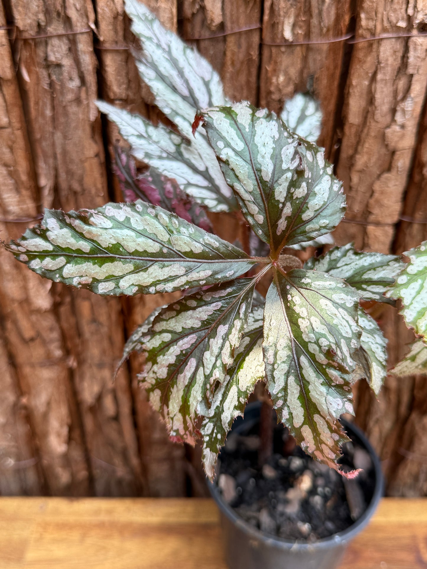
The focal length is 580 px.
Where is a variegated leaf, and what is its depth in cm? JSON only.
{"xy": [127, 251], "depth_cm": 32.3}
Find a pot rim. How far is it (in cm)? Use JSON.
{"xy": [323, 541], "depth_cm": 44.2}
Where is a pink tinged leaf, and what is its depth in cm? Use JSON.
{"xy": [157, 190], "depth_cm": 39.6}
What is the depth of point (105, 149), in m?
0.443
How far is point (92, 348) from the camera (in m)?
0.517
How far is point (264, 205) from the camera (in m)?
0.335
